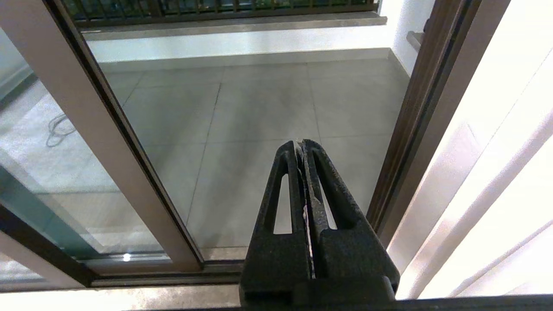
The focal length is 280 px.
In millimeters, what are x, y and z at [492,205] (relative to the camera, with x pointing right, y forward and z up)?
(260, 325, -58)

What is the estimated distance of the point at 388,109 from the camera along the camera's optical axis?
5.060 ft

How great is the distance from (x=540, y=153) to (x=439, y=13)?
0.629ft

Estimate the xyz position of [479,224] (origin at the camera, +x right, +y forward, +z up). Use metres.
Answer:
(0.266, 0.354, -0.088)

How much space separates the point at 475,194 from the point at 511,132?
3.80 inches

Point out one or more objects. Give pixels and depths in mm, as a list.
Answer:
- dark door jamb [410, 125]: 419 mm

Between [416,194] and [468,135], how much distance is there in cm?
17.0

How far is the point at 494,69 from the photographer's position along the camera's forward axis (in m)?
0.28

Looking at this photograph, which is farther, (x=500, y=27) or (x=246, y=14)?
(x=246, y=14)

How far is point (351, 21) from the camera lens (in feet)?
6.13

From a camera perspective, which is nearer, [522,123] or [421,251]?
[522,123]

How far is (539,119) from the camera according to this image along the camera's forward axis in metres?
0.25

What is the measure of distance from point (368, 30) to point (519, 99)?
1.87 m

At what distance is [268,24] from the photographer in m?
1.86

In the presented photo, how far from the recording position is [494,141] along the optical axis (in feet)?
0.98

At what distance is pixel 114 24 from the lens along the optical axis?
1.87m

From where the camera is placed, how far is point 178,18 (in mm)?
1908

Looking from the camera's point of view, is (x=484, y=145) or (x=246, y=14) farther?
(x=246, y=14)
